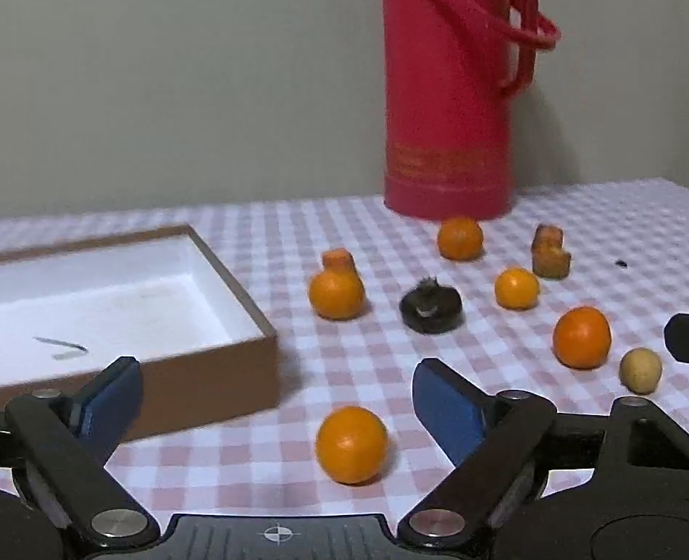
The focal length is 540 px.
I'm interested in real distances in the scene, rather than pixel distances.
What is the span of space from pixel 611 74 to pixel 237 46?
0.548 metres

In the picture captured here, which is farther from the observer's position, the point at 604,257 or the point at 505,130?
the point at 505,130

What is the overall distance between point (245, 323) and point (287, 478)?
0.111 meters

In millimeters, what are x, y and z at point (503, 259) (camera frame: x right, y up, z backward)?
(147, 17, -485)

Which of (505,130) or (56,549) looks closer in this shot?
(56,549)

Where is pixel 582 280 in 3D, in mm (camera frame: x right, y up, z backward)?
(207, -3, -438)

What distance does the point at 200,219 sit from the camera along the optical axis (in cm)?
60.5

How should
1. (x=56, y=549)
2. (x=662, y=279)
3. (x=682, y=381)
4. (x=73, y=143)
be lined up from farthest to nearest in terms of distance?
(x=73, y=143), (x=662, y=279), (x=682, y=381), (x=56, y=549)

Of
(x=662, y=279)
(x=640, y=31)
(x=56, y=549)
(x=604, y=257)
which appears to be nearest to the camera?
(x=56, y=549)

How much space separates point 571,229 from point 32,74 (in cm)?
69.3

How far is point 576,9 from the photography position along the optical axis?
0.658 metres

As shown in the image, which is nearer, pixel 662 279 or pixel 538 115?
pixel 662 279

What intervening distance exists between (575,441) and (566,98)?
73.4 centimetres

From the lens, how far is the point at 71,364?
0.319 metres

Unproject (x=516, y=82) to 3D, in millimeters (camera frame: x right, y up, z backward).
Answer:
(186, 201, -521)

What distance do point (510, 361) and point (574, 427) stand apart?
243 mm

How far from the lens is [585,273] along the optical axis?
1.472ft

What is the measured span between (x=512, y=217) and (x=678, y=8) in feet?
1.690

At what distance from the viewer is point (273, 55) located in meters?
0.632

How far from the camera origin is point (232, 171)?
68.1 centimetres

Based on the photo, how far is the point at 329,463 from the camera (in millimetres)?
231

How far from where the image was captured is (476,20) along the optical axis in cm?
45.6

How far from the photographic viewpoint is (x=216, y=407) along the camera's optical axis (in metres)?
0.273
